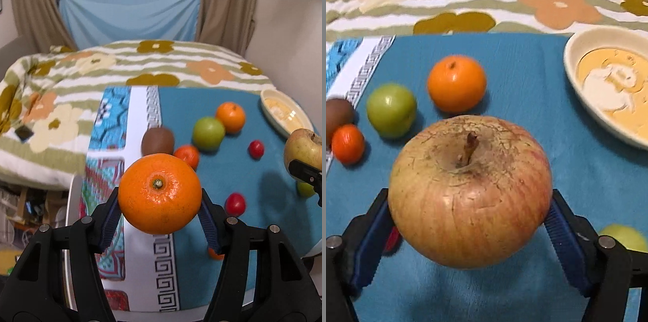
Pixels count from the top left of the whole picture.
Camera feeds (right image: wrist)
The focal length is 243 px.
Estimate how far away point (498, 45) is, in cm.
31.7
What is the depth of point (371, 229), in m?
0.078
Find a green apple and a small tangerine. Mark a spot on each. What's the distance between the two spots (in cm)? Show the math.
Green apple: at (391, 115), depth: about 21.4 cm
Small tangerine: at (348, 149), depth: about 21.4 cm
Offset across the image: about 5.7 cm
Depth offset = 21.4 - 21.4 = 0.0 cm
Distance = sqrt(offset across the image^2 + depth offset^2) = sqrt(5.7^2 + 0.0^2) = 5.7 cm
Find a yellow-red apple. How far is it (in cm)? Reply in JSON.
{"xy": [470, 192], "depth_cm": 7.8}
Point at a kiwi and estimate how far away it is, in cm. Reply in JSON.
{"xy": [331, 120], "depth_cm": 23.1}
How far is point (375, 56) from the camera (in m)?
0.333
